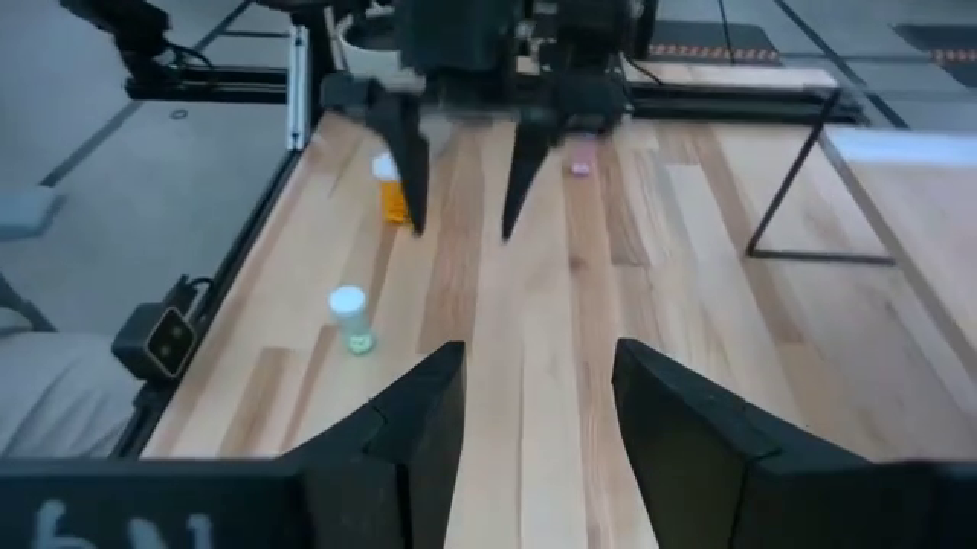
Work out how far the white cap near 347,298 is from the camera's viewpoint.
Around 37.6 cm.
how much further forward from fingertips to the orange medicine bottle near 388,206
Around 41.0 cm.
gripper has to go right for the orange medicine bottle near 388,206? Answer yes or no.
No.
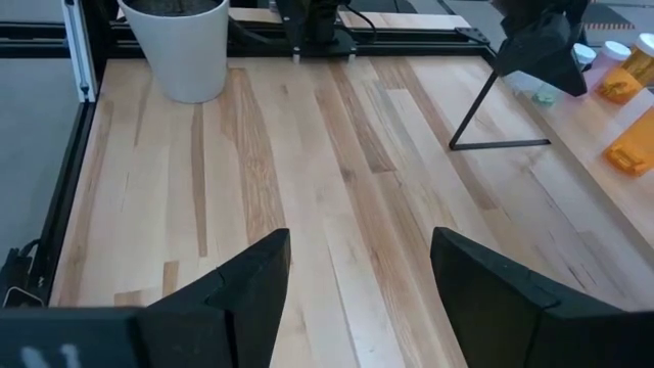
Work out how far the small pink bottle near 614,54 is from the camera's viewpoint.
Around 34.2 cm.
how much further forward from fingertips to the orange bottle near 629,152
Around 20.7 cm.
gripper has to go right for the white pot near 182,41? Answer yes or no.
No.
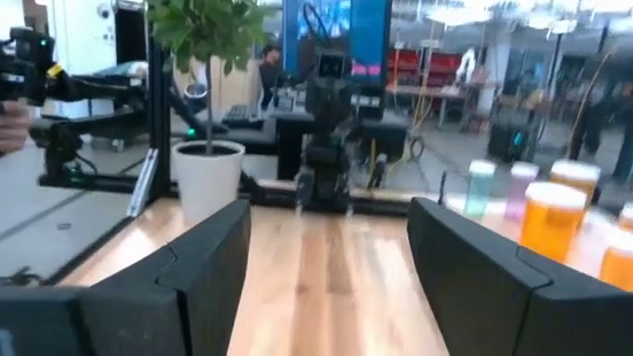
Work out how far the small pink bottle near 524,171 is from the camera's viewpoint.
Around 43.3 cm.
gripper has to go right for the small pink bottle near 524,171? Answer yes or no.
Yes.
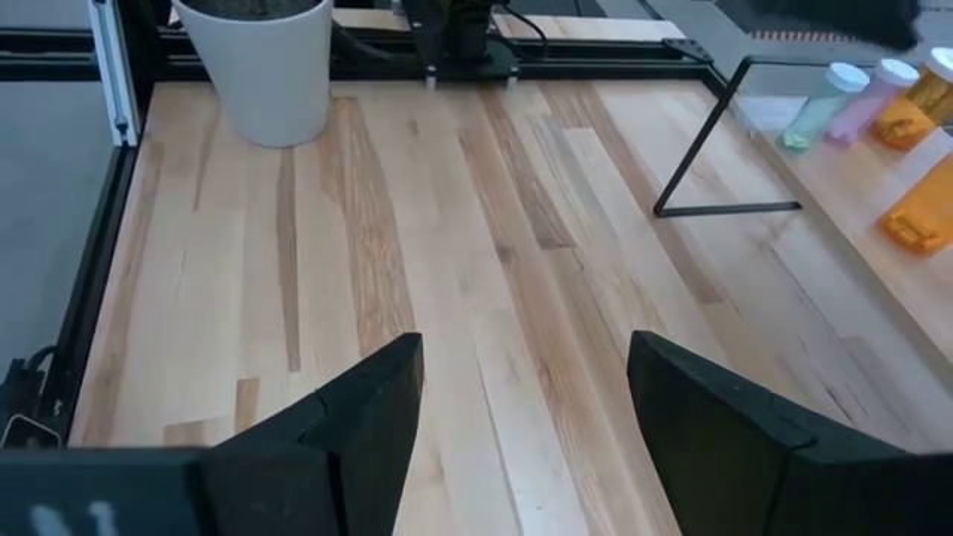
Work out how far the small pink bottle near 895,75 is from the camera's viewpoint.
Around 34.0 cm.
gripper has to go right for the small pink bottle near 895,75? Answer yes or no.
Yes.
